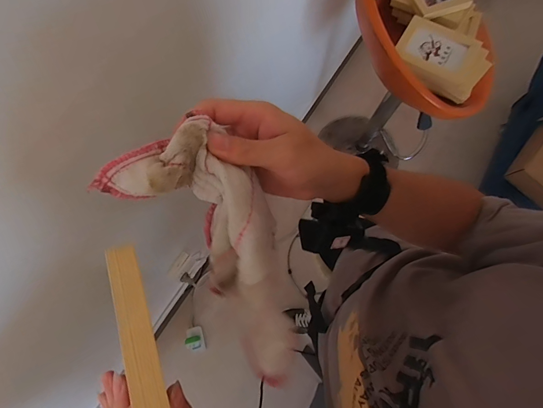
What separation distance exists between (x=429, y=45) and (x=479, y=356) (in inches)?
28.34

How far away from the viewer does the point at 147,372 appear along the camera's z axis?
0.18 meters

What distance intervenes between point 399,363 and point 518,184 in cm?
104.2

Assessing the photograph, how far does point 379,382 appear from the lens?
0.27 metres

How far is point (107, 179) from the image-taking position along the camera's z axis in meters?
0.20

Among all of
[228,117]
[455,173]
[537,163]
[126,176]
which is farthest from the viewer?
[455,173]

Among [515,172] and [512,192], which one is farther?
[512,192]

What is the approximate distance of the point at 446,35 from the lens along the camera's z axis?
742mm

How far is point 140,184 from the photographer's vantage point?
0.661 feet

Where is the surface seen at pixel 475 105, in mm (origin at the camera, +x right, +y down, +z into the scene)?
(486, -234, 790)

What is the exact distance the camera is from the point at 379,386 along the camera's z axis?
270 mm

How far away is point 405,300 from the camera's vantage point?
1.072 feet

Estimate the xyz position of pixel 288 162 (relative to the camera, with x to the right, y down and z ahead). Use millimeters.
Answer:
(11, -29, 229)

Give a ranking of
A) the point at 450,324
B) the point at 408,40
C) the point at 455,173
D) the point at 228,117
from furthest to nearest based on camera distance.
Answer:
the point at 455,173 → the point at 408,40 → the point at 450,324 → the point at 228,117

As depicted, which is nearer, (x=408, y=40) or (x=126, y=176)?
(x=126, y=176)

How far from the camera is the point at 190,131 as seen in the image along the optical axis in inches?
7.89

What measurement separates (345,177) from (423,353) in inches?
5.75

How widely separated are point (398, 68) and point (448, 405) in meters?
0.65

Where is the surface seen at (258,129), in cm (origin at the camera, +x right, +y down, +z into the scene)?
(-1.0, -5.3, 23.5)

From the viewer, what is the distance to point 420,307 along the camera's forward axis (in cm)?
29.7

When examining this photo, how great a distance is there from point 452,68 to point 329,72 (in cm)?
72.3

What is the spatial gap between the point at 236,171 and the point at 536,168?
133.1 centimetres
